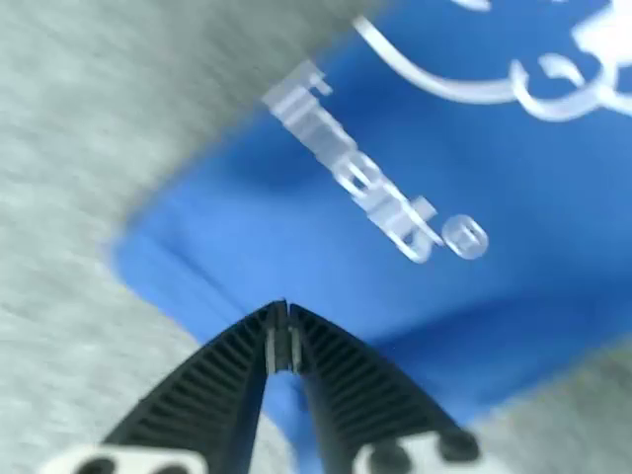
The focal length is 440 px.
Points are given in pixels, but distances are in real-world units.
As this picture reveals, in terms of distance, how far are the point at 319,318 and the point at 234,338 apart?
24 mm

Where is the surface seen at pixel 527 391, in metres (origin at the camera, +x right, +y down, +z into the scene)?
(0.088, 0.063, 0.185)

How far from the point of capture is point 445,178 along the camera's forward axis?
15.6 cm

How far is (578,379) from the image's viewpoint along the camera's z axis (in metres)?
0.183

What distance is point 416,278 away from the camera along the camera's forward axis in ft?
0.556

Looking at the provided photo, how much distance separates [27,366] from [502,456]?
0.208 m

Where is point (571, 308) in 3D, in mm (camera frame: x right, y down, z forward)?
(98, 27, 171)

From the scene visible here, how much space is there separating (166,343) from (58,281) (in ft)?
0.157

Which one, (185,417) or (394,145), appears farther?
(394,145)

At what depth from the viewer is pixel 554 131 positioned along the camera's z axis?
0.488 ft

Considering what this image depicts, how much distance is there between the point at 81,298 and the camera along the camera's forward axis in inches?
6.97

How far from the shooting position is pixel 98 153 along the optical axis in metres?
0.159

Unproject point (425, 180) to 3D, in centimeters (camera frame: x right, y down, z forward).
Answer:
(3.9, -2.0, 15.7)

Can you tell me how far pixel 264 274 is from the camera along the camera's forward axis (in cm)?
17.1

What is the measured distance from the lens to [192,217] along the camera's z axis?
165 millimetres

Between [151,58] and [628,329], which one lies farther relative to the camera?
[628,329]

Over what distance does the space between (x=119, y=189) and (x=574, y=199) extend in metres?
0.162

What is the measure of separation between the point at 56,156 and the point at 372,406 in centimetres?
14.0

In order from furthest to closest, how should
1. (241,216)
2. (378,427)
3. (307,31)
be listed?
(241,216), (307,31), (378,427)

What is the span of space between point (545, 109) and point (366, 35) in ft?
0.207

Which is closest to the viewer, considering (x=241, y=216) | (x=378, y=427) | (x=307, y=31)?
(x=378, y=427)

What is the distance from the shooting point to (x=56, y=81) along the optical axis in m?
0.152

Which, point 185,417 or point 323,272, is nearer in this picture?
point 185,417
